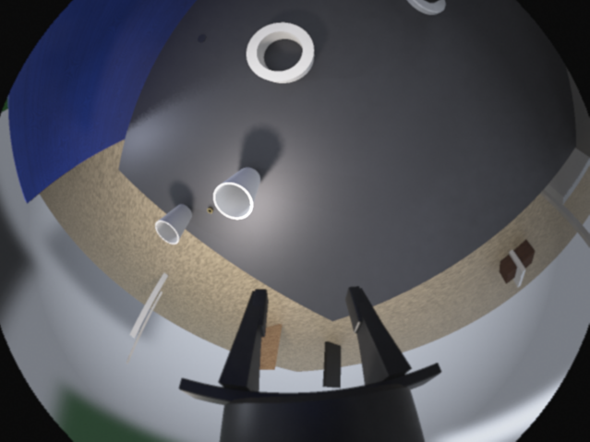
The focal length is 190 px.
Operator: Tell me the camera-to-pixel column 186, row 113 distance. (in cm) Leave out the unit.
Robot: 34.1
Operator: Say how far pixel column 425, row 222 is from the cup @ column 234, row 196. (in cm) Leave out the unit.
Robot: 48.9
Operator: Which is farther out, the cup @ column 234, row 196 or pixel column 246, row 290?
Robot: pixel column 246, row 290
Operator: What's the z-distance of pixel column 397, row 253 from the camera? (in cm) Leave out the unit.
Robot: 52.0
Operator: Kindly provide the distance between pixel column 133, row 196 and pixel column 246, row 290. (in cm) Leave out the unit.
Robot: 142.7
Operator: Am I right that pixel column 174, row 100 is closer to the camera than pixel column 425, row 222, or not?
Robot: Yep
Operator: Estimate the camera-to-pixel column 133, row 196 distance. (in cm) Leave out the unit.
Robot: 128.3
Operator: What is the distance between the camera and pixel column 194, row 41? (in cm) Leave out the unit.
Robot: 23.9
